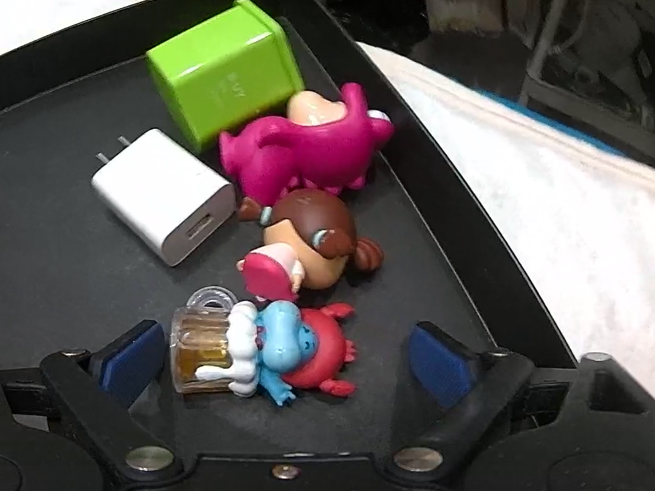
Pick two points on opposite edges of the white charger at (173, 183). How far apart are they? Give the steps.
Actual span ≈ 3.6 cm
Edge pixels: (130, 227), (198, 159)
Apparent span = √((198 - 130)² + (227 - 159)²) = 96 px
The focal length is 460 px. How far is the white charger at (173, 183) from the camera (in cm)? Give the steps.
Depth = focal length · actual span / apparent span = 460 · 3.6 / 96 = 17.2 cm
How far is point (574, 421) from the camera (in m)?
0.058
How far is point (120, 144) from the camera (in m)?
0.202
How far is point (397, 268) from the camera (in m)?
0.165
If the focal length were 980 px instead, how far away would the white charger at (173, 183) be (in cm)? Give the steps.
Depth = focal length · actual span / apparent span = 980 · 3.6 / 96 = 36.8 cm
